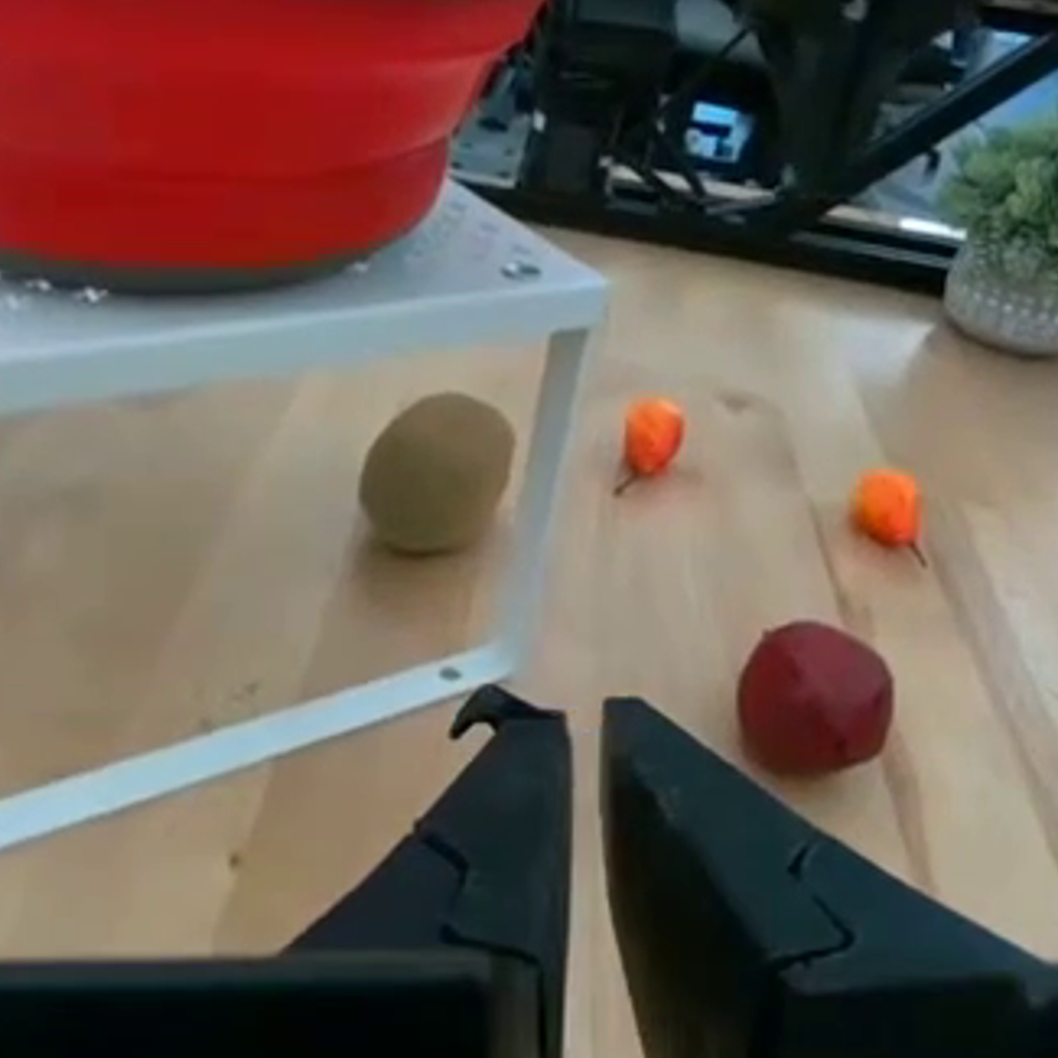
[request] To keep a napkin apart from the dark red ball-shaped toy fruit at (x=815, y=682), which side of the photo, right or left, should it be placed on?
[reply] left
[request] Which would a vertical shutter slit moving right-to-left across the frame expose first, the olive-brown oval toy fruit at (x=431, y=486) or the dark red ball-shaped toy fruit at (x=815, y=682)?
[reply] the dark red ball-shaped toy fruit
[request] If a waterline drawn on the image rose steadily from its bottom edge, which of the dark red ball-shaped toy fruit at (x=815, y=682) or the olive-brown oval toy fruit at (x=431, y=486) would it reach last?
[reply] the olive-brown oval toy fruit
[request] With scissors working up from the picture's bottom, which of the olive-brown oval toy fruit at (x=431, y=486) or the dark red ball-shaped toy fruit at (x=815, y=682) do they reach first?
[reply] the dark red ball-shaped toy fruit
